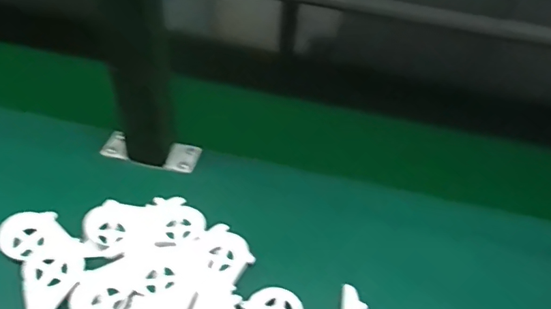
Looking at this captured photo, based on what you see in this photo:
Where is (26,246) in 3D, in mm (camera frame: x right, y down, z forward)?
(-229, 85, 444)

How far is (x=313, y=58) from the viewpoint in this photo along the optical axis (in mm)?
1348

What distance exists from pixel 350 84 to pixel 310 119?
30.68 inches

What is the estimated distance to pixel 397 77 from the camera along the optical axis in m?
1.348

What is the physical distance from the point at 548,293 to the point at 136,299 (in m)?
0.394

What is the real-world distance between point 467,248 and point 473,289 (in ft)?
0.150

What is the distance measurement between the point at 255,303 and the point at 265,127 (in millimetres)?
273

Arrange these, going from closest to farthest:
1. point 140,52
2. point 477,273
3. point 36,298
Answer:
point 36,298
point 477,273
point 140,52

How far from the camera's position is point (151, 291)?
0.418m

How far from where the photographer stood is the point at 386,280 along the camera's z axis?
0.568 metres

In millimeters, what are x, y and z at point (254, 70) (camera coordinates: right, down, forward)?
(-62, -243, 1398)

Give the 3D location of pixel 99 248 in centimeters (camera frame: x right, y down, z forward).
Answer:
(-16.1, 8.7, 44.2)

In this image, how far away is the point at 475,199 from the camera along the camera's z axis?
567mm

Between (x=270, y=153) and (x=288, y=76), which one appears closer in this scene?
(x=270, y=153)

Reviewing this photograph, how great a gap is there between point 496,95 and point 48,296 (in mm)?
1208

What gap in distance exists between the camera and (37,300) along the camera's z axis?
40.7cm

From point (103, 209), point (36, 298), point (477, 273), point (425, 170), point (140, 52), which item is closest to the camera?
point (36, 298)

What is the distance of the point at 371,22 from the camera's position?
1.277m

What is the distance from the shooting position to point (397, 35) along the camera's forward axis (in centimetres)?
128.8

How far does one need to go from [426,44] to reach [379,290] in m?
0.894

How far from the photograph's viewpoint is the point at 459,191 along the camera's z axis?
578 millimetres

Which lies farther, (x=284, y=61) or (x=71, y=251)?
(x=284, y=61)

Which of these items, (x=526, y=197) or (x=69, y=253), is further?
(x=526, y=197)
